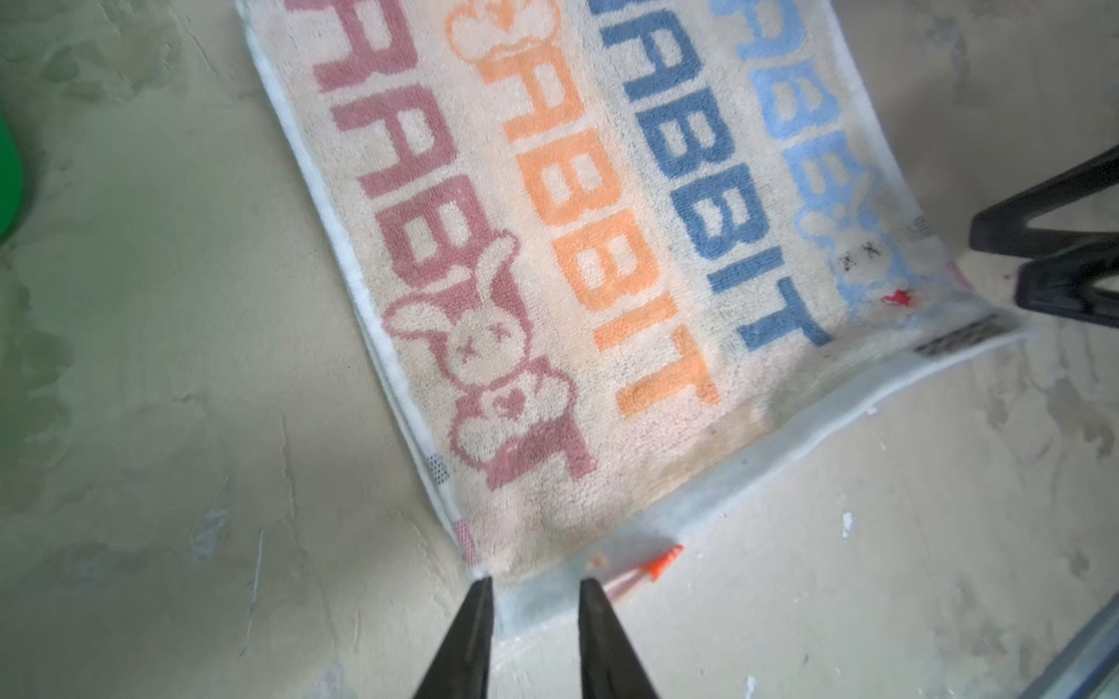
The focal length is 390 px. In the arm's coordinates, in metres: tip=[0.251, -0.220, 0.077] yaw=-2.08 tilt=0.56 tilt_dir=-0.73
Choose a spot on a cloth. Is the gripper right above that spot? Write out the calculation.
Cloth: pixel (650, 275)
Where the gripper would land: (513, 488)
Gap right in the picture ≈ 0.061 m
Gap up in the picture ≈ 0.082 m
Picture right, in the arm's axes = (cos(yaw), sin(yaw)) = (cos(-2.08), sin(-2.08)) = (-0.487, -0.873)
Picture up, in the arm's axes = (-sin(yaw), cos(yaw)) = (0.873, -0.487)
Move = gap right × picture right + gap up × picture up = 0.061 × (-0.487, -0.873) + 0.082 × (0.873, -0.487) = (0.042, -0.093) m
New position = tip + move = (0.251, -0.220) + (0.042, -0.093) = (0.293, -0.313) m
Distance to move = √(0.042² + (-0.093)²) = 0.102 m
Lined up (within 0.02 m)? 0.102 ≥ 0.02, so no
